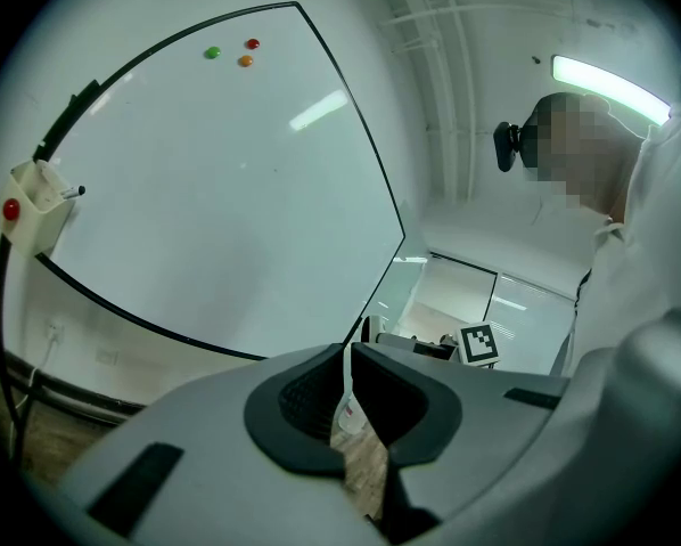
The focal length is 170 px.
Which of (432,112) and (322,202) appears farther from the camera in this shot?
(432,112)

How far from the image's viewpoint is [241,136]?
28.7 centimetres

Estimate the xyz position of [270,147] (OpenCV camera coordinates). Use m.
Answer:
(-0.173, -0.304, 0.343)

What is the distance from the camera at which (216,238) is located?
335mm

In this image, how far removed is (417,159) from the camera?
1.654 metres

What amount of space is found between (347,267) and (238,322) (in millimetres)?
455

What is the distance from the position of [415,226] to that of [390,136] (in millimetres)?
916

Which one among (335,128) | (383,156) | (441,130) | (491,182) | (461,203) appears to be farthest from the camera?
(461,203)

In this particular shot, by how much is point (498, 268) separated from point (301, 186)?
7.502 feet

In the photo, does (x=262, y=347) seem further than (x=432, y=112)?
No

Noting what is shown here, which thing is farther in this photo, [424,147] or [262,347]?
[424,147]

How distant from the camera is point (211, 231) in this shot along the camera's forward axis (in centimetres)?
32.1

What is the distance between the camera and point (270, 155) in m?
0.352

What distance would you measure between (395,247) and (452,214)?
6.201ft

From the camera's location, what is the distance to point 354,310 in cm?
87.0

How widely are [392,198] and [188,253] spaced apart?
846 mm

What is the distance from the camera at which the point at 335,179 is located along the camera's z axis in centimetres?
52.0

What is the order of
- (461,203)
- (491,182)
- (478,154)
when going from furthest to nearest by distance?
1. (461,203)
2. (491,182)
3. (478,154)

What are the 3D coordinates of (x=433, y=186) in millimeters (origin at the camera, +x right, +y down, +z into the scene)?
(1466, -1357, 2312)

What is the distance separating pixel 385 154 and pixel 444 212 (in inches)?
61.74

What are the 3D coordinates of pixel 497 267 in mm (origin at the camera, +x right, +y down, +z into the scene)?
(1848, -43, 1603)

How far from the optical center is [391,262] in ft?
3.314

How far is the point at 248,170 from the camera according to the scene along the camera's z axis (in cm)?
33.1
